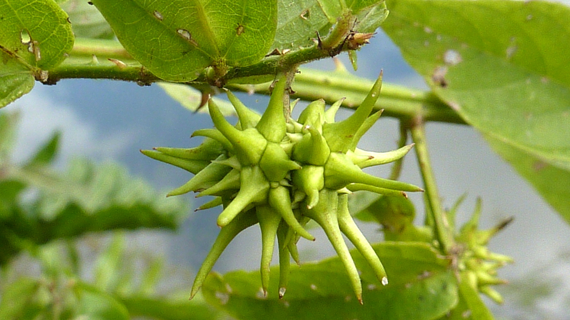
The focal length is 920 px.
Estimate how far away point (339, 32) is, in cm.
12.6
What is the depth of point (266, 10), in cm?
12.6
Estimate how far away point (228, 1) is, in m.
0.126
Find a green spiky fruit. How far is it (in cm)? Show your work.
Location: (286, 179)
Edge pixels: (142, 152), (420, 189)
Apparent span = sqrt((420 - 142)^2 + (189 - 152)^2) = 280 px
Physical span ≈ 3.8 cm
Depth = focal length * physical span / apparent span = 920 * 3.8 / 280 = 12.5 cm
